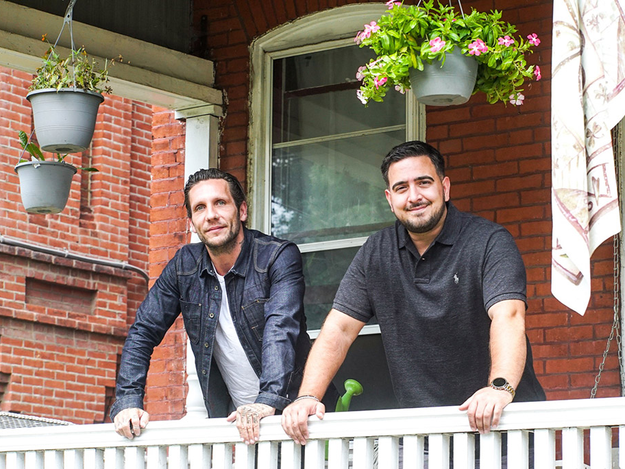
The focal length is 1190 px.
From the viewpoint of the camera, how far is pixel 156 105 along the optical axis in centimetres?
674

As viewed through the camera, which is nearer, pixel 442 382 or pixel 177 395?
pixel 442 382

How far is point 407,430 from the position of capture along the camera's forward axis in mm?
3796

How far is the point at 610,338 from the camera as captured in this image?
5373mm

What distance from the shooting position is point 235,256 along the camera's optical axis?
480 cm

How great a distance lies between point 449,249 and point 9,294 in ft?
31.8

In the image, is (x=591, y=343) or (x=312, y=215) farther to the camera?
(x=312, y=215)

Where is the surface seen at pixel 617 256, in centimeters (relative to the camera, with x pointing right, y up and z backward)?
(141, -10, -548)

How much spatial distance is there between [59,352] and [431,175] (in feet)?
32.4

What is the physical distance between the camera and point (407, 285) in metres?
4.30

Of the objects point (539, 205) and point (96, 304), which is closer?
point (539, 205)

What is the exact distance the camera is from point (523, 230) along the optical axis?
5.74 meters

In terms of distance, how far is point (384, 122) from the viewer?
252 inches

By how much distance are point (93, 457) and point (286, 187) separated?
257 cm

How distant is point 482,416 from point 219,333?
60.1 inches

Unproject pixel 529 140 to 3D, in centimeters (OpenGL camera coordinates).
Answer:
(106, 46, -579)

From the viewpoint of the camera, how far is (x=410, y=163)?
4324mm

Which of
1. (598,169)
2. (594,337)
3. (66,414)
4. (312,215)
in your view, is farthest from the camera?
(66,414)

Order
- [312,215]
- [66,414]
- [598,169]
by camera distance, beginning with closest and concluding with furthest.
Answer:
[598,169] < [312,215] < [66,414]

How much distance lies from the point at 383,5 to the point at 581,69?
2.61m

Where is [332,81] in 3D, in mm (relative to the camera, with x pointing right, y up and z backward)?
(112, 848, -6609)

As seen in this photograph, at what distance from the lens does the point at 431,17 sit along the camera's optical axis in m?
4.71

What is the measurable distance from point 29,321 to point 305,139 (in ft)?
24.4
